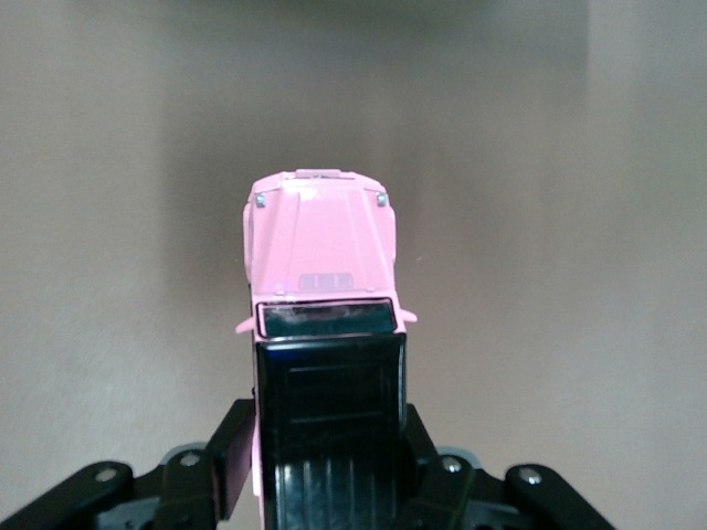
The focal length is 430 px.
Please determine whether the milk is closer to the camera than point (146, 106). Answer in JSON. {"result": null}
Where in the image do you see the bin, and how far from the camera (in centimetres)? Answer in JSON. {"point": null, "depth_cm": null}
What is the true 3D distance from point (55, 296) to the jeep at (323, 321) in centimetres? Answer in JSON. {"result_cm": 17.7}
